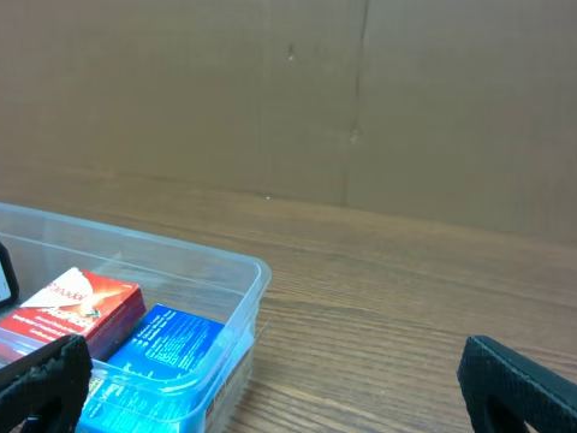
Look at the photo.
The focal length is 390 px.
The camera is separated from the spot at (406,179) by 590 mm.
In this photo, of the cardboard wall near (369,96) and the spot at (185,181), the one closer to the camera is the cardboard wall near (369,96).
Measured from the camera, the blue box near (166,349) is 294 mm away.
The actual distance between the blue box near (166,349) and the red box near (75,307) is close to 73 mm.
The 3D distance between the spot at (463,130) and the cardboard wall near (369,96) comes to 134 mm.
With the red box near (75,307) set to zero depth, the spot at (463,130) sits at 265 mm.
